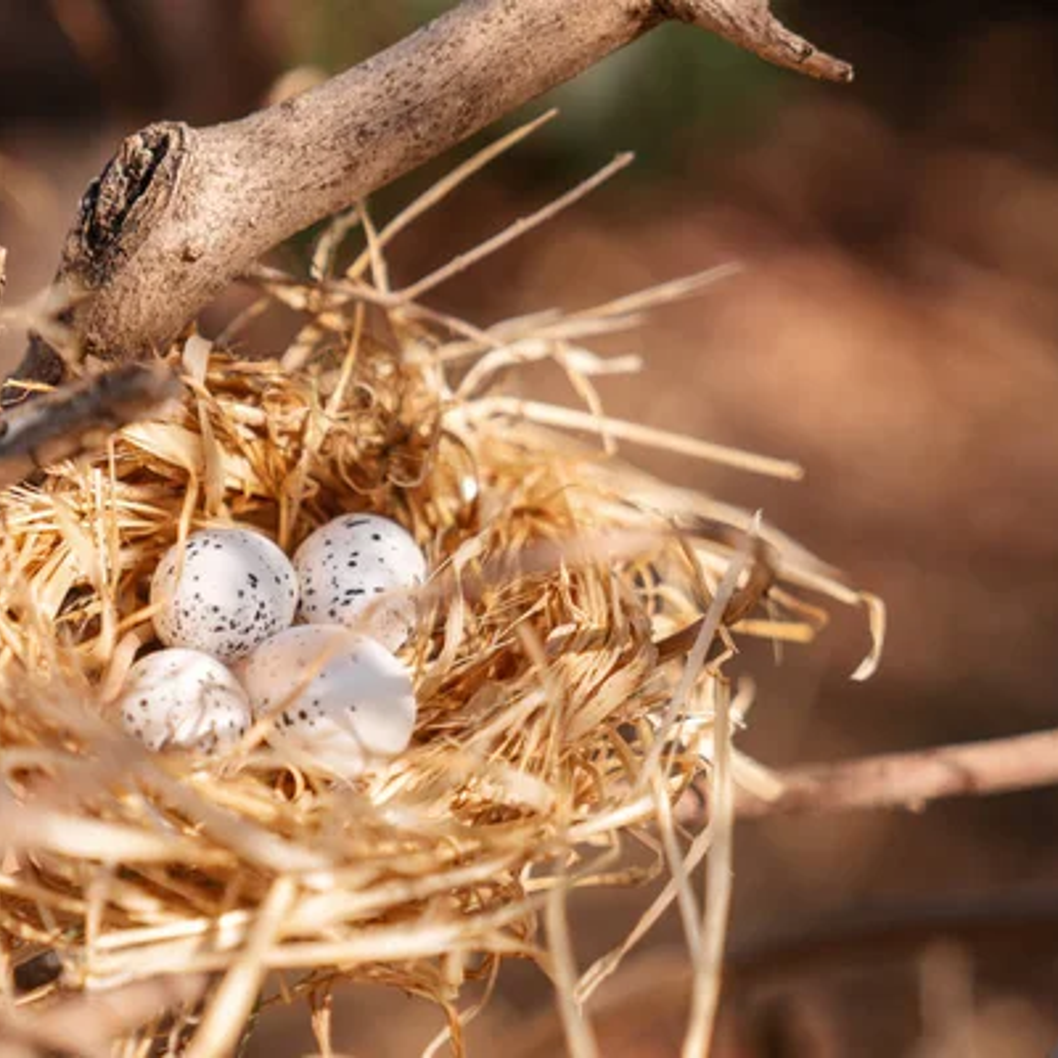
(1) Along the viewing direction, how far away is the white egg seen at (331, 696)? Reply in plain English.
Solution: I'd estimate 0.245 m.
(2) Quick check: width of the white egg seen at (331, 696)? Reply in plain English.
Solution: It's about 0.018 m across.
